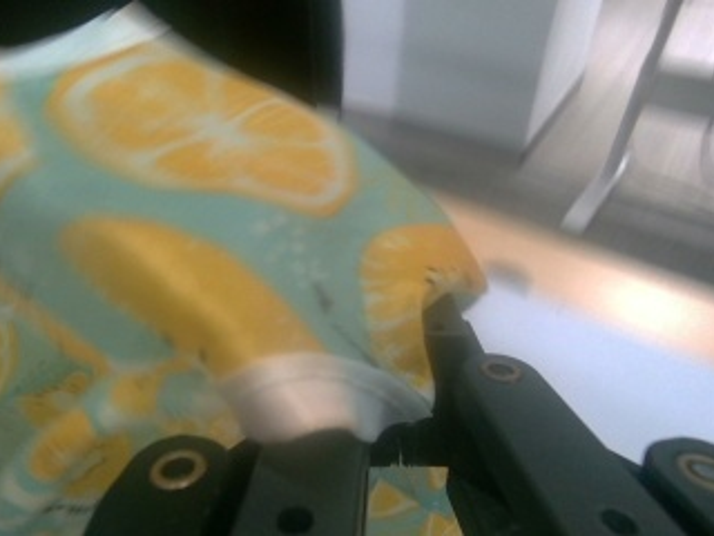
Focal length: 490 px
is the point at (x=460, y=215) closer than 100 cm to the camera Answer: yes
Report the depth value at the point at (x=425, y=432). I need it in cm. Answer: ~8 cm
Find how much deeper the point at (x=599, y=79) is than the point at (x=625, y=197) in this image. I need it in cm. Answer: ~66 cm
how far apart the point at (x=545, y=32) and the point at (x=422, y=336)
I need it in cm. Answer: ~166 cm
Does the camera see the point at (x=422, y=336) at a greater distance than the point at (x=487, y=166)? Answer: no
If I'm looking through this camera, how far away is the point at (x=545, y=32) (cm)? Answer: ~147 cm
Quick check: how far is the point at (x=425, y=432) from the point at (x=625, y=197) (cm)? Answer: ~172 cm
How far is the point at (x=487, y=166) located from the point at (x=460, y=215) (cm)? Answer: ~125 cm
